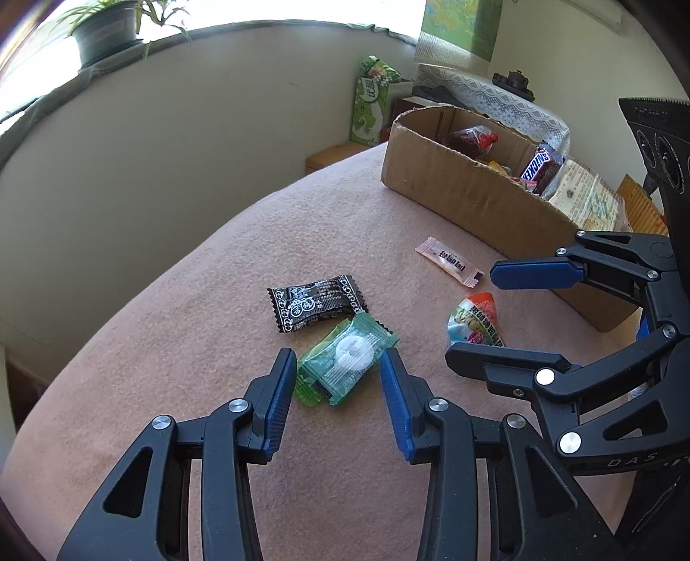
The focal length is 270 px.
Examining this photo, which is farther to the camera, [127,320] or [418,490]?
[127,320]

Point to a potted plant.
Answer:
[108,32]

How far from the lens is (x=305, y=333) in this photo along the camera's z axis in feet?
0.461

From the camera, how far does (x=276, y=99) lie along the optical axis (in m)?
0.517

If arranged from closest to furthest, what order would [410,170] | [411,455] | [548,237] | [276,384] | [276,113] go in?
1. [411,455]
2. [276,384]
3. [548,237]
4. [410,170]
5. [276,113]

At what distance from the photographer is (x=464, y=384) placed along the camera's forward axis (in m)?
0.127

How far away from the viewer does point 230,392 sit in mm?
118

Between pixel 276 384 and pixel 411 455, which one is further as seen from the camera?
pixel 276 384

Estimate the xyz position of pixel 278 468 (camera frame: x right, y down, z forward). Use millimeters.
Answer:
(-28, 84, 99)

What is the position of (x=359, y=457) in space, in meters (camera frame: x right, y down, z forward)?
(0.009, 0.080, 0.105)

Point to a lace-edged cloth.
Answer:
[487,92]

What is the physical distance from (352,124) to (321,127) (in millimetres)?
154

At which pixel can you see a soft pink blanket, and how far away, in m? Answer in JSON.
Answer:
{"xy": [207, 302], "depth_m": 0.146}

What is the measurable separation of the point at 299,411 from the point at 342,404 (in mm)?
21

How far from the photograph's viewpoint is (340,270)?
0.546ft

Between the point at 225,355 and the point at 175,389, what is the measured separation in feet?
0.116

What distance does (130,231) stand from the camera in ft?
1.338

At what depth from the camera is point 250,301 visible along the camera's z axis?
15.0 centimetres

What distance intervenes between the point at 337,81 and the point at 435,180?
2.257ft

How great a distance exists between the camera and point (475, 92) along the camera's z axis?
0.774 metres
